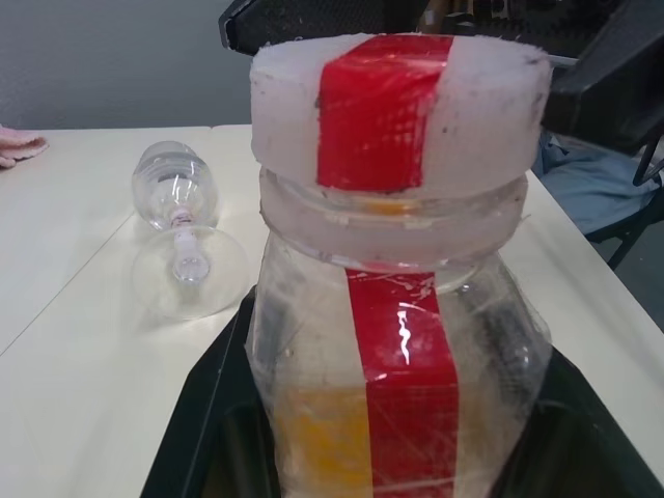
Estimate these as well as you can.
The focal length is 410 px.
Range to the point at column 140, row 381, in millimetres? 237
Looking at this photo, is the point at column 50, row 404 or the point at column 195, row 261 farther from where the picture was taken? point at column 195, row 261
Measure the straight-line distance from the point at column 170, row 322 to the point at column 50, row 404. Measure in millimetres. 79
How far is the point at column 464, row 134 from me, looking through this camera, in millimetres? 56
